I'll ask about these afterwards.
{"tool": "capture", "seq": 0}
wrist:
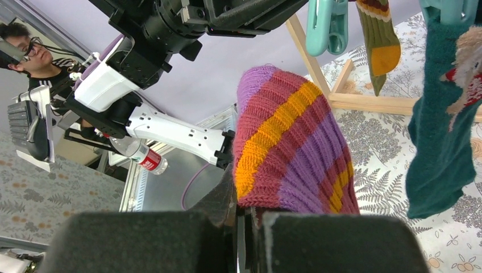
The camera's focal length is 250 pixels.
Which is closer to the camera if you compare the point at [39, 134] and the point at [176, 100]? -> The point at [39, 134].
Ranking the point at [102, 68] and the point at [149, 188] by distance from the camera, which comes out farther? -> The point at [149, 188].
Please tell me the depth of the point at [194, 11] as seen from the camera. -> 17 centimeters.
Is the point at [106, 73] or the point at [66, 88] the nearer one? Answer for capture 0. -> The point at [106, 73].
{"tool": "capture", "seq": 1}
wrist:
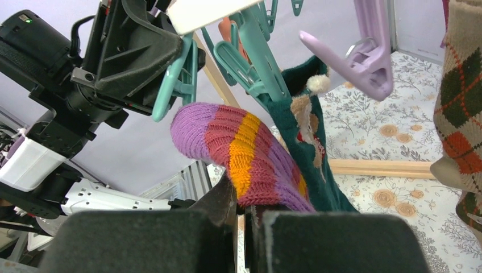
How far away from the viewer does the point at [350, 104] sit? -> 70 centimeters.
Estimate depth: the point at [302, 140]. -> 14 centimeters.
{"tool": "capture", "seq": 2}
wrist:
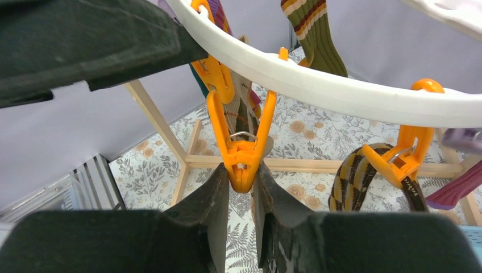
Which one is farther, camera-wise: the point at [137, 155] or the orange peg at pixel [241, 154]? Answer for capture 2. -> The point at [137, 155].
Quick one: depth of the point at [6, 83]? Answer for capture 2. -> 8 centimeters.
